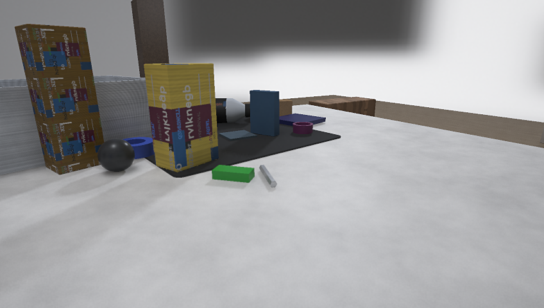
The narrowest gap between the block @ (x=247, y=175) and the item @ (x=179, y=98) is 1.5 in.
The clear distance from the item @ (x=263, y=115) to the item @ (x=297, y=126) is 1.3 in.
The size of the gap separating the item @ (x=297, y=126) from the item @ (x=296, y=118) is 0.8 in.
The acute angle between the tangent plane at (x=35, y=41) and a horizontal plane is 90 deg.
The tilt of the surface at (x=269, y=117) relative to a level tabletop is 90 deg.
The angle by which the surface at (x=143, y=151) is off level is 90 deg.
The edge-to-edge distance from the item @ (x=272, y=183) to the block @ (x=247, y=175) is 0.4 in.
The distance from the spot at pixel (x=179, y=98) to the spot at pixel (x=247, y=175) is 4.9 in.
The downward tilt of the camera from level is 17 deg.
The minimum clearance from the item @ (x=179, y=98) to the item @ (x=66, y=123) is 3.0 in.
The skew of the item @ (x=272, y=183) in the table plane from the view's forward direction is 14 deg.
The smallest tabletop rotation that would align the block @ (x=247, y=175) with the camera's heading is 75 deg.
